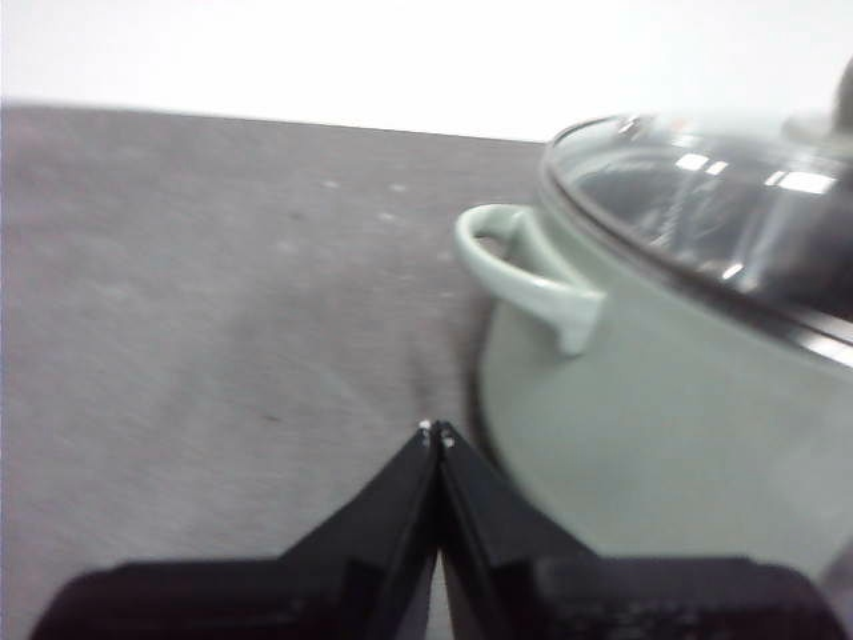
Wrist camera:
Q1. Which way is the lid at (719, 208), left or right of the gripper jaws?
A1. Right.

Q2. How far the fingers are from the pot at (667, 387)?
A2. 87 millimeters.

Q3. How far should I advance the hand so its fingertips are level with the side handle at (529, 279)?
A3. 72 millimeters.

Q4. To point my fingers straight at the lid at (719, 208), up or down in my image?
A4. Up.

